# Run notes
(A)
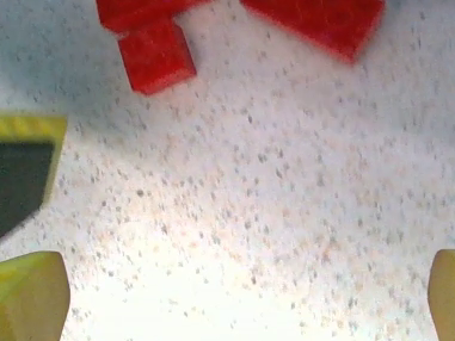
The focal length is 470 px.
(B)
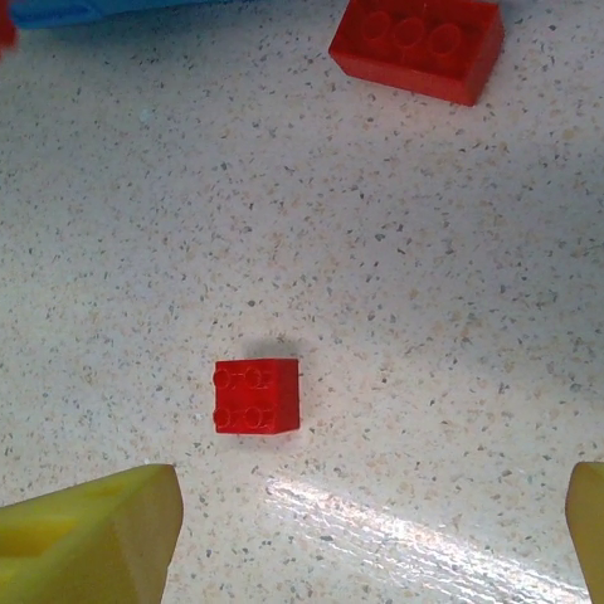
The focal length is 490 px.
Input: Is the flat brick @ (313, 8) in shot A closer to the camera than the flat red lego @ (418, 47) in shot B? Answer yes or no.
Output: no
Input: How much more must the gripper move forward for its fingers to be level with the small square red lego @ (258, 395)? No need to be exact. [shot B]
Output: 10 centimetres
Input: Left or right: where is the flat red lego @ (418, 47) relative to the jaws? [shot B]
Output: right
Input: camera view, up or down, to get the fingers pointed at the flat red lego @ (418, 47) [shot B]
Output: up
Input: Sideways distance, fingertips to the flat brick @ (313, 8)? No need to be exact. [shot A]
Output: 3 centimetres to the right
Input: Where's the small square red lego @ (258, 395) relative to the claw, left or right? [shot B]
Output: left
